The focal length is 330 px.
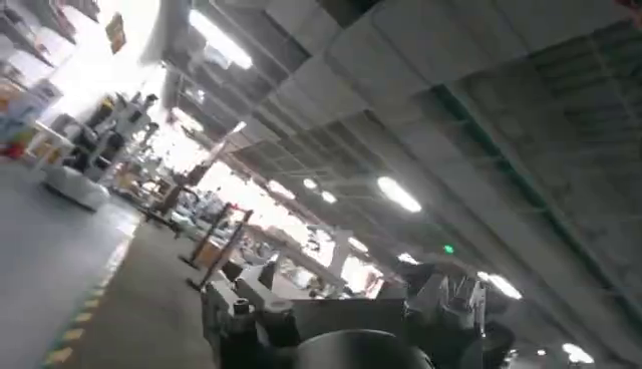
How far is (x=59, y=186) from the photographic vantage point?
174.51 inches
